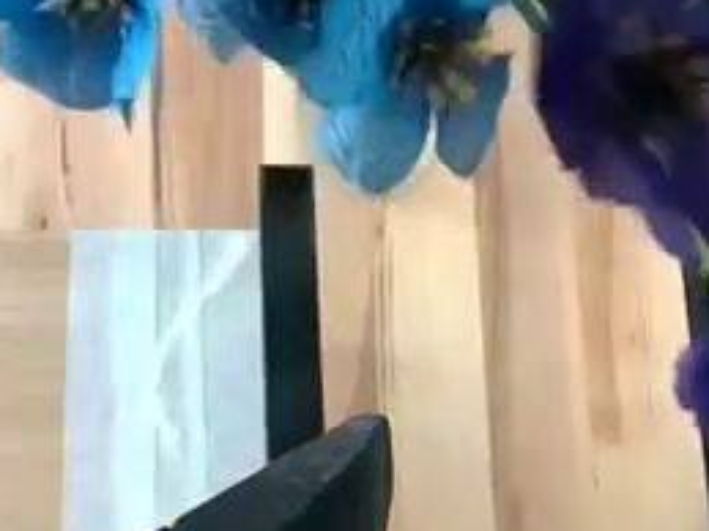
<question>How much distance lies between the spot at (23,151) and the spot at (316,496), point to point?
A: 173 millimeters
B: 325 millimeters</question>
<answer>B: 325 millimeters</answer>
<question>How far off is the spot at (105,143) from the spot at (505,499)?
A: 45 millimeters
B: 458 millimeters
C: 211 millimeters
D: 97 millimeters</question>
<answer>C: 211 millimeters</answer>
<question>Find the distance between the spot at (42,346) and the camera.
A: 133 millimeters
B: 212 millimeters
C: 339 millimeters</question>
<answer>B: 212 millimeters</answer>
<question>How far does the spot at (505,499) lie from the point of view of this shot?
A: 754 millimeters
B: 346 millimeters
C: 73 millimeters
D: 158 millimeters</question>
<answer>B: 346 millimeters</answer>
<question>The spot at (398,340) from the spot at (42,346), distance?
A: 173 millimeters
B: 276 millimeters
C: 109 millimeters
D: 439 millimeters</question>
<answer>A: 173 millimeters</answer>
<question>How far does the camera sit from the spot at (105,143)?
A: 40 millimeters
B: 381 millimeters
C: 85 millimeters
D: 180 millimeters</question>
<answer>B: 381 millimeters</answer>
